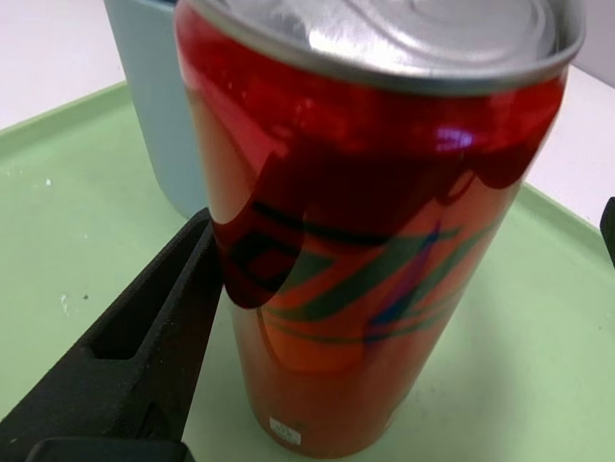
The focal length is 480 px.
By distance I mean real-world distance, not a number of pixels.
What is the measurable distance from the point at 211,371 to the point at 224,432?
0.023 metres

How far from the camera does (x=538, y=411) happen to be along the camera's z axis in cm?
17.3

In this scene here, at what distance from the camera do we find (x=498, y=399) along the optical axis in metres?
0.176

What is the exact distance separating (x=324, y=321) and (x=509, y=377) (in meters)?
0.130

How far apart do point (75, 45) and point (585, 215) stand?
310 millimetres

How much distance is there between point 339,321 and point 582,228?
0.628 ft

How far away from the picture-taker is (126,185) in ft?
0.764

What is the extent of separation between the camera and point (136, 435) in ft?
0.237

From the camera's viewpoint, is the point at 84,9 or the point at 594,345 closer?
the point at 594,345

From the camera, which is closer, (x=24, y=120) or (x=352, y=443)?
(x=352, y=443)

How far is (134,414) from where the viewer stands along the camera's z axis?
0.072 metres

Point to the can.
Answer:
[357, 246]

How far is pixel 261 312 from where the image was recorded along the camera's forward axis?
93mm

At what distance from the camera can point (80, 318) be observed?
0.191 m

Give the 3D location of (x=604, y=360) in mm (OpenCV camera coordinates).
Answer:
(126, 55, 187)

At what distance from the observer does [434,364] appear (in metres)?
0.184

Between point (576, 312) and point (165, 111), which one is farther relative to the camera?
point (576, 312)

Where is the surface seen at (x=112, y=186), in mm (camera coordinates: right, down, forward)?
(-88, -20, 232)
